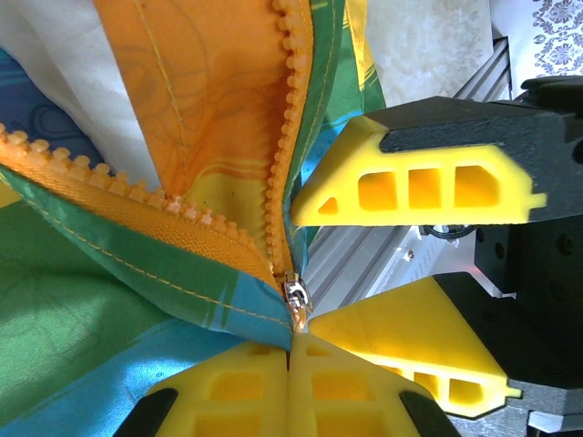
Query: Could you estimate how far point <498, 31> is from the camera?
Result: 22.2 inches or so.
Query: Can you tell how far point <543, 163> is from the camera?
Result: Approximately 3.1 inches.
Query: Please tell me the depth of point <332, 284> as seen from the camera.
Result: Its depth is about 10.5 inches.
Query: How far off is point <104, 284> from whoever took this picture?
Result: Roughly 3.7 inches from the viewpoint.
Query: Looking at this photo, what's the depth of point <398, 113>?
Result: It's about 3.9 inches away.
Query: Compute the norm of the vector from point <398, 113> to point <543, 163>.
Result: About 1.5 inches, straight-line.
